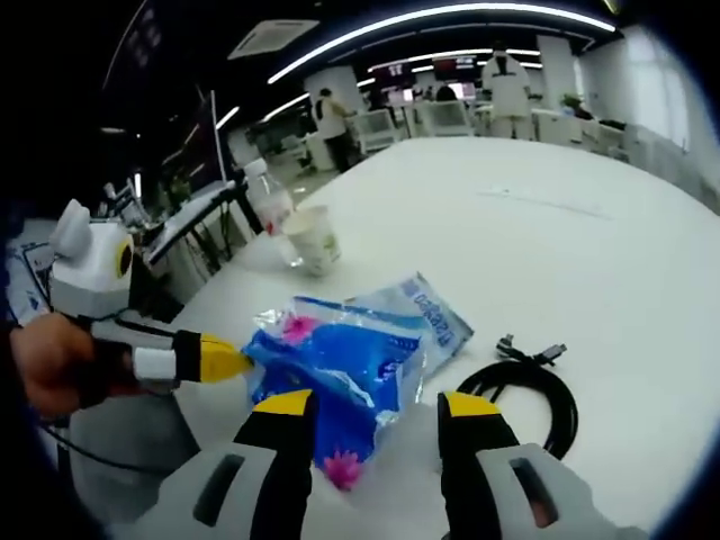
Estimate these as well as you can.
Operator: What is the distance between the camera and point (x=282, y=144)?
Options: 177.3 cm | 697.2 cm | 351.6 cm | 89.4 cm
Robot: 351.6 cm
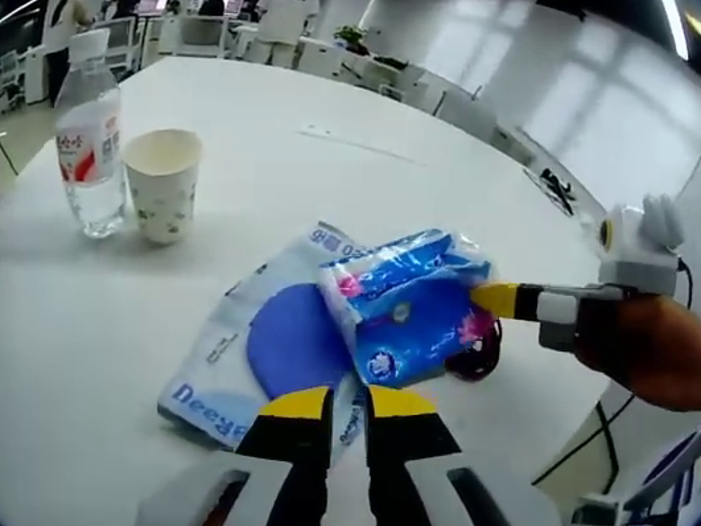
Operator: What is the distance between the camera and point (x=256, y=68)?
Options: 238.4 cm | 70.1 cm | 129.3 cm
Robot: 70.1 cm
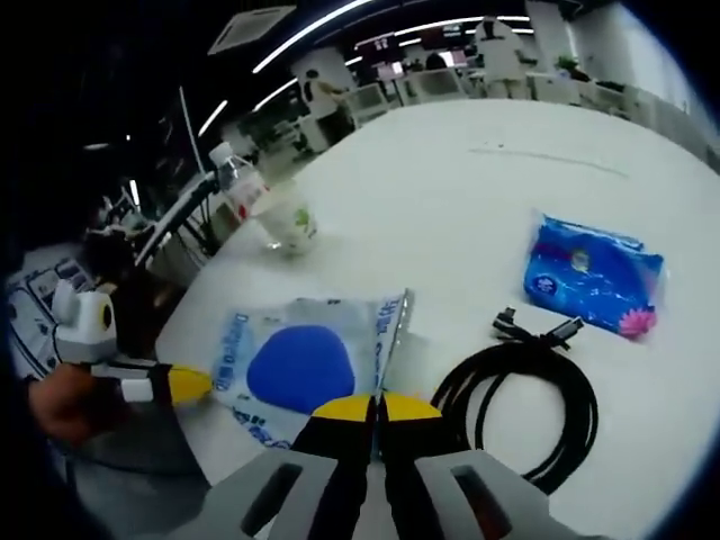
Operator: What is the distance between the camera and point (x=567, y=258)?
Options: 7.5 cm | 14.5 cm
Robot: 14.5 cm
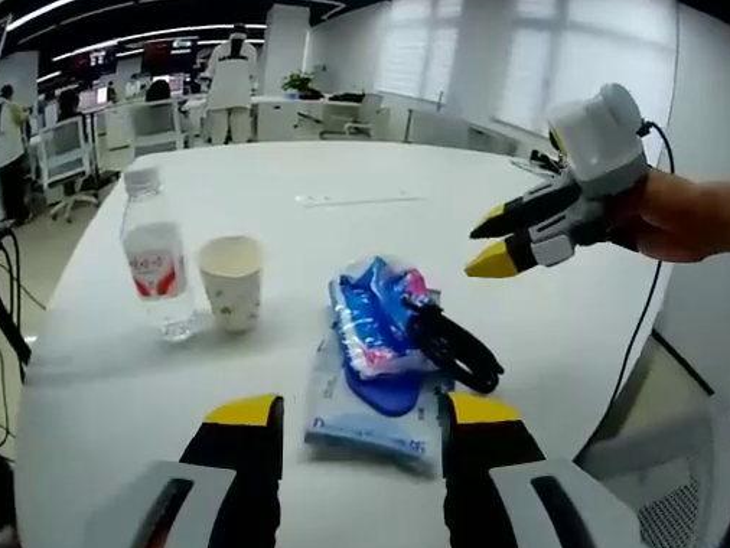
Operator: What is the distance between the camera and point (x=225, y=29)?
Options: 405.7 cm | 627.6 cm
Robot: 405.7 cm
